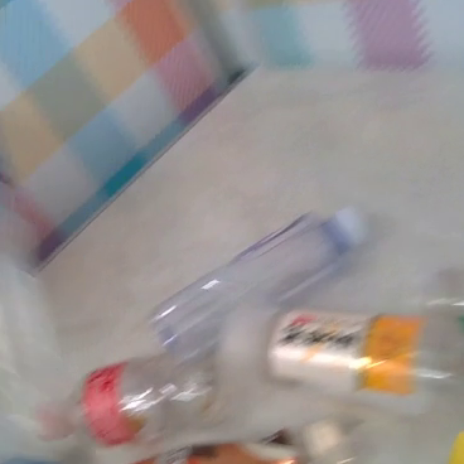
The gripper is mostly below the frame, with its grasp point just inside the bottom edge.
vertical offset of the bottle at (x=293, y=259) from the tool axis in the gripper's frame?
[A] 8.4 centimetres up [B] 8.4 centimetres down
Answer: B
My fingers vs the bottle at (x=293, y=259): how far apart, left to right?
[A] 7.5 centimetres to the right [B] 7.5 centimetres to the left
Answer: A
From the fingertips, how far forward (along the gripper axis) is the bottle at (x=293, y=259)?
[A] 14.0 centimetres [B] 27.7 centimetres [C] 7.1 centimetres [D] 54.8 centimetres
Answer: B
